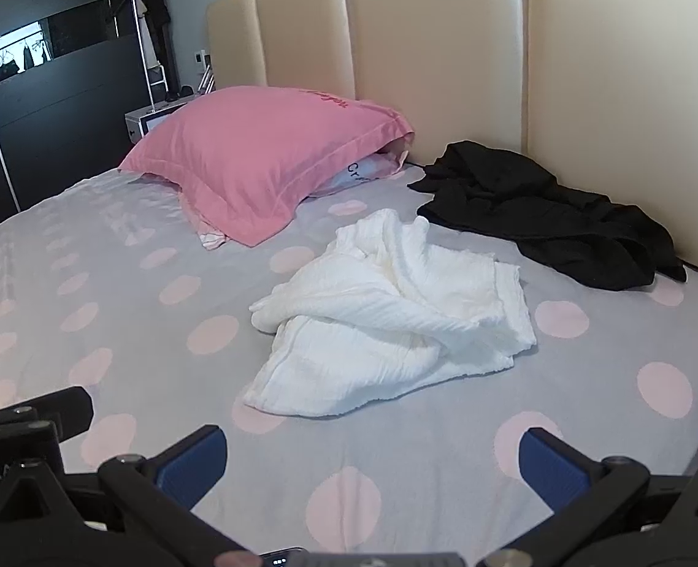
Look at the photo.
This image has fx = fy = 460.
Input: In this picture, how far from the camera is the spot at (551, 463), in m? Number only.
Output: 0.104
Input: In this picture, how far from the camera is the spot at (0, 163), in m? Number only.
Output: 1.885
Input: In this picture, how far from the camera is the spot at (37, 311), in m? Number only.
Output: 0.687
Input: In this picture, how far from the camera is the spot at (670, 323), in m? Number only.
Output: 0.458
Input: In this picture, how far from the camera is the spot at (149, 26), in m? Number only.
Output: 2.135
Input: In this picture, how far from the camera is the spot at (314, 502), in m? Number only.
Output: 0.342
